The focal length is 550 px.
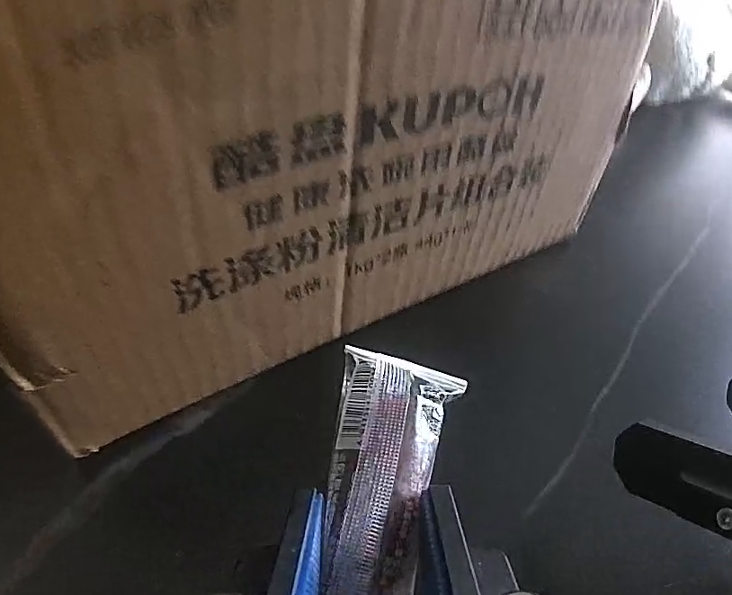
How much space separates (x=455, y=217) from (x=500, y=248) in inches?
1.58

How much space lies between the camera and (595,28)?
0.15m

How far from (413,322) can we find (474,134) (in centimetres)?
7.8

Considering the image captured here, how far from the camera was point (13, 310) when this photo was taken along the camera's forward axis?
0.355 feet

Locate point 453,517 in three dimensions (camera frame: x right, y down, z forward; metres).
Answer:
(0.017, 0.043, 0.102)

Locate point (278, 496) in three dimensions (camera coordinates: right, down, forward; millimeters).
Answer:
(-27, 60, 157)

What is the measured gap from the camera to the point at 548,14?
0.442ft

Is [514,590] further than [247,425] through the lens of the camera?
No

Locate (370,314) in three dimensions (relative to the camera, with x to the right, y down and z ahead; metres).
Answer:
(0.001, 0.006, 0.195)

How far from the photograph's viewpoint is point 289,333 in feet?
0.58

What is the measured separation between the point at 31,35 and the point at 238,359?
11.8 centimetres

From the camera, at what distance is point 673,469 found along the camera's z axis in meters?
0.11

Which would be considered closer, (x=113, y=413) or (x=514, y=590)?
(x=514, y=590)

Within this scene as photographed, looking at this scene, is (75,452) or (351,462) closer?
(351,462)

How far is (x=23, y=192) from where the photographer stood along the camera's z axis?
9.3 centimetres

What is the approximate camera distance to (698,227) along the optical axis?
0.877 feet

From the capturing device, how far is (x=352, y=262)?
6.67 inches

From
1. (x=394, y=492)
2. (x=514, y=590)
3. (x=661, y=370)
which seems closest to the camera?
(x=514, y=590)

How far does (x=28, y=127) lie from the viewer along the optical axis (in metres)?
0.09

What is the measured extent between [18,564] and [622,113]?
26.7cm

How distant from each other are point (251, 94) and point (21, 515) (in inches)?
5.79

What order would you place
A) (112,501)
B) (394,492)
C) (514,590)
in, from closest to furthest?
(514,590)
(394,492)
(112,501)

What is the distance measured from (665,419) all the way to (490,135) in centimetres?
12.1
